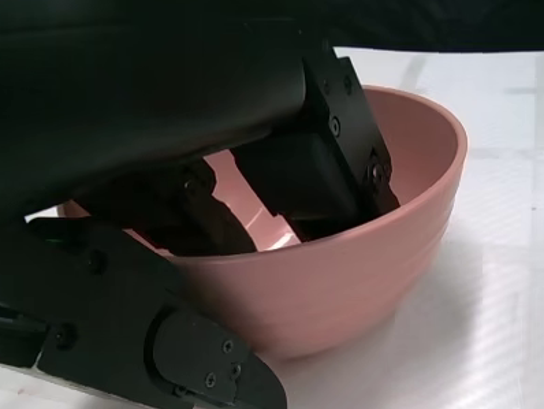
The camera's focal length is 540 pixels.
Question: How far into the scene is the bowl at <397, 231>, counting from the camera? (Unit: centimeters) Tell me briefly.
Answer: The camera sees the bowl at <397, 231> at a depth of 12.6 centimeters.

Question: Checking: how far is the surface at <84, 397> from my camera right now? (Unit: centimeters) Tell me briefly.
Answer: The z-distance from the camera to the surface at <84, 397> is 15.9 centimeters.

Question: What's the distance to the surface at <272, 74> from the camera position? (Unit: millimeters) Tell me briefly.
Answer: From where the picture was taken, the surface at <272, 74> is about 91 millimeters away.

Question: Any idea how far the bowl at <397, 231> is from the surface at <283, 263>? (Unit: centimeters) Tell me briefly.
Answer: Measured in 3D, the distance from the bowl at <397, 231> to the surface at <283, 263> is 2.9 centimeters.

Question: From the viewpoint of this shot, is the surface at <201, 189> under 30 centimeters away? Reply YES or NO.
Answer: YES

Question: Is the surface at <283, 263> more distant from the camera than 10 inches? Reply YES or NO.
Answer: NO

